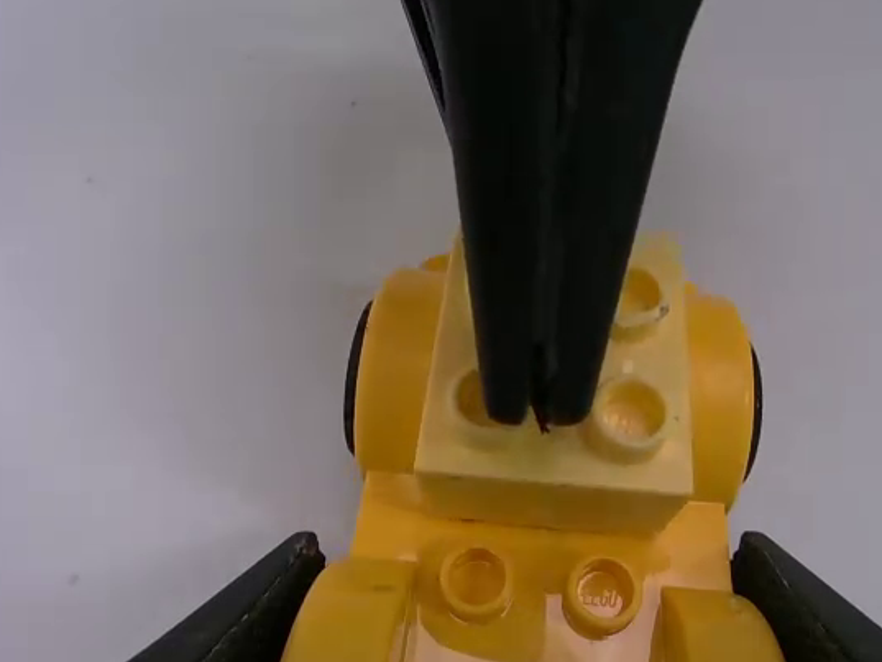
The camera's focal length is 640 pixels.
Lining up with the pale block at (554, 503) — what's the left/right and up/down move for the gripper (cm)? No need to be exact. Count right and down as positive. (0, -2)
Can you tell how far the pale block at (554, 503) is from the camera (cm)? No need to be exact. 8
